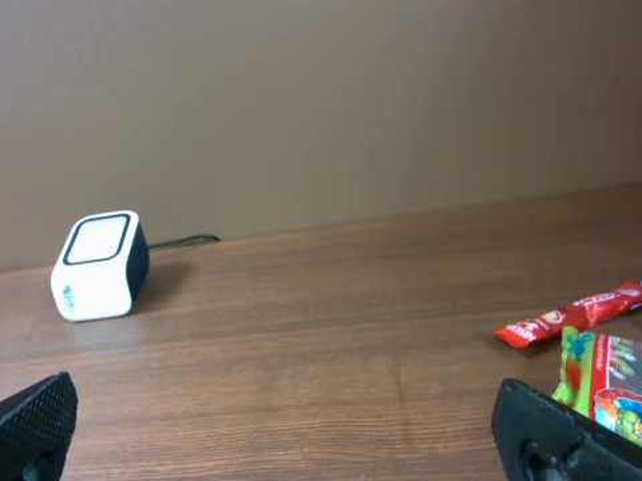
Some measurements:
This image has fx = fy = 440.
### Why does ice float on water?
Ice floats because it is less dense than liquid water.

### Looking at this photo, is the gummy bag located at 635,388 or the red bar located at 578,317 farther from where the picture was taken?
The red bar

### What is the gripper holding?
The gripper isn't holding anything.

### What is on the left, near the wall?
A small white and dark cube-like device

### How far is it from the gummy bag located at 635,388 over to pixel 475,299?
161mm

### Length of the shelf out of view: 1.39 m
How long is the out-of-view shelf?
1.39 m

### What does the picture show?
A wooden surface against a plain wall, with a small white and dark cube-like device, a red wrapped snack and a colourful packet, and black gripper fingers at the bottom edges.

